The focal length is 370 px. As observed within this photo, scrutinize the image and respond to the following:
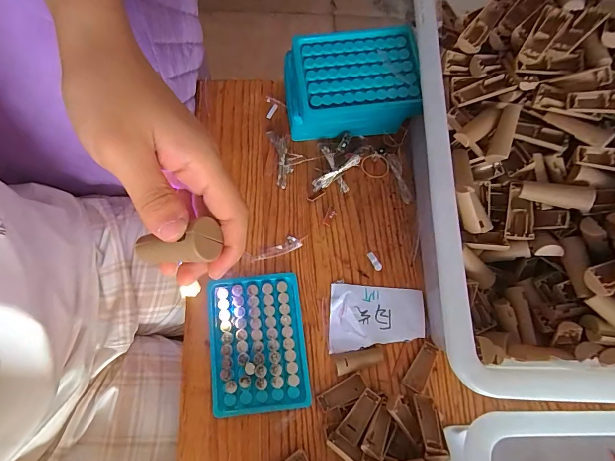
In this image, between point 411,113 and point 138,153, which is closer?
point 138,153

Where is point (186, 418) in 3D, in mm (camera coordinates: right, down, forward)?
(-118, 183, 345)

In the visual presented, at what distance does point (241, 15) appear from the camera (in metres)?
1.171

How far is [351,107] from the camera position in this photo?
1.232 ft

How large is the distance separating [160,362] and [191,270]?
0.283m

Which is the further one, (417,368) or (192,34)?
(192,34)

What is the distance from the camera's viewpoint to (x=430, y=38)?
36.7cm

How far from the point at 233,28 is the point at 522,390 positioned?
1260 millimetres

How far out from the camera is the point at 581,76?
0.307m

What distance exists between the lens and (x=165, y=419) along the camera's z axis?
37.7cm

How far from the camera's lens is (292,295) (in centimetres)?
38.5

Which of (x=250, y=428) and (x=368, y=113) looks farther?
(x=368, y=113)

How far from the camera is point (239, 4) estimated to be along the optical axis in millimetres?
1151

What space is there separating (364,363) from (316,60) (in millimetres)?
316

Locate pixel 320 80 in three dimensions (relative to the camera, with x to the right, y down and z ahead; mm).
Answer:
(12, -157, 383)

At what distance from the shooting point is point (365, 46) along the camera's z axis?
398mm

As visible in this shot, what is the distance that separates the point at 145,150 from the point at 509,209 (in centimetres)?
30.2

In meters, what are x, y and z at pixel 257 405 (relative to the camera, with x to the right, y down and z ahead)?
(-0.049, 0.170, 0.351)

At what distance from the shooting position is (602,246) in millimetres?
310

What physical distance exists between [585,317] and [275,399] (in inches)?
10.61

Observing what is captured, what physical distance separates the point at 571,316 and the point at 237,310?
28.8cm

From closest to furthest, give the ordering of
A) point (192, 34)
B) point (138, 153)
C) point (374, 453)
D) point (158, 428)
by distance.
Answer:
point (138, 153) < point (374, 453) < point (158, 428) < point (192, 34)

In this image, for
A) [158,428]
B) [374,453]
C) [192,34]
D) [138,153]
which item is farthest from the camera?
[192,34]
